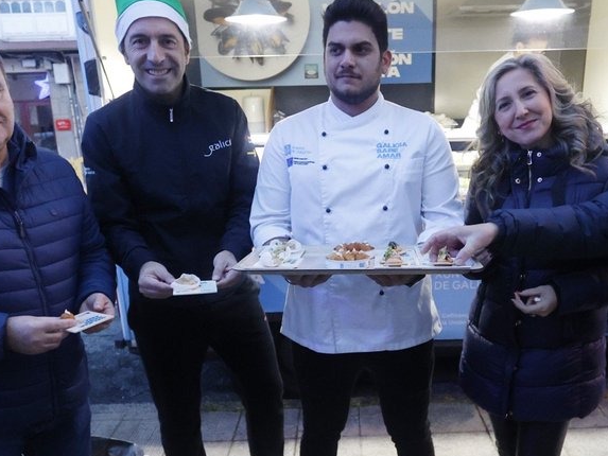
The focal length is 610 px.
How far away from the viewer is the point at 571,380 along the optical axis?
74.5 inches

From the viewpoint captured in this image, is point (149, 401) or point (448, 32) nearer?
point (149, 401)

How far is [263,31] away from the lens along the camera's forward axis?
16.2 feet

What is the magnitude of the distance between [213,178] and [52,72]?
1546 cm

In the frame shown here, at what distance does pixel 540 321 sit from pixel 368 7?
3.92 feet

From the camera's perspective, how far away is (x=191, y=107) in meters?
2.50

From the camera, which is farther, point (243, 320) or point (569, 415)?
point (243, 320)

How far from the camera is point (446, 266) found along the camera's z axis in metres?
1.85

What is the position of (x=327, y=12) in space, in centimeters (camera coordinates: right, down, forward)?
(9, -74, 221)

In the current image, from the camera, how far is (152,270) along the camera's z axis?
224 centimetres

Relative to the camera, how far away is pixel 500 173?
2064 millimetres

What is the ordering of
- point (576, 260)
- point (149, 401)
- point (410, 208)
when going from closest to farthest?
point (576, 260) → point (410, 208) → point (149, 401)

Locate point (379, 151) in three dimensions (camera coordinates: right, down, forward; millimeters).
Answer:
(278, -272, 2238)

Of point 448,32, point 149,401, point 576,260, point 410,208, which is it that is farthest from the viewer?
point 448,32

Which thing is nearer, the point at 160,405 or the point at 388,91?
the point at 160,405

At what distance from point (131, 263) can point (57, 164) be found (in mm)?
430

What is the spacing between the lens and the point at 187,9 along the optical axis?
4.95 m

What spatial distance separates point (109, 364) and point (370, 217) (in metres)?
3.73

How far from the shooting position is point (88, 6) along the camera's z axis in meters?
4.13

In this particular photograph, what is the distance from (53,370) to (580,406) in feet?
5.68

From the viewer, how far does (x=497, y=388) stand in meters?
1.97

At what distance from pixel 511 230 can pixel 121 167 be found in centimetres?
148

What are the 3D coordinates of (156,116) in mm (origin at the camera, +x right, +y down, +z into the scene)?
(-557, -421, 2464)
